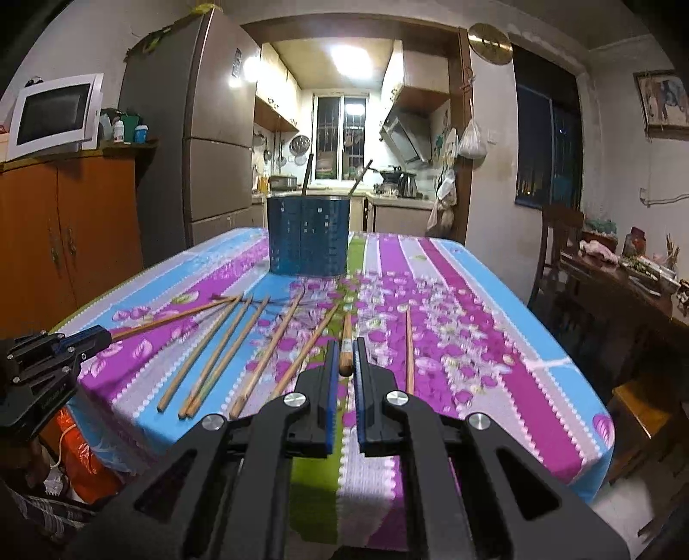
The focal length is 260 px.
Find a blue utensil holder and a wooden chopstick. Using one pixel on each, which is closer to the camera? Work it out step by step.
Blue utensil holder: pixel (307, 228), depth ≈ 43.6 cm
Wooden chopstick: pixel (231, 353), depth ≈ 25.4 cm
Comparison: 25.4 < 43.6
Closer: wooden chopstick
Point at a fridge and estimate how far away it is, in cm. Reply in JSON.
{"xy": [192, 173], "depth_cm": 85.7}
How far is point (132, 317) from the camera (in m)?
0.298
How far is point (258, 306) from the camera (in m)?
0.358
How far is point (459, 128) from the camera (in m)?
1.389
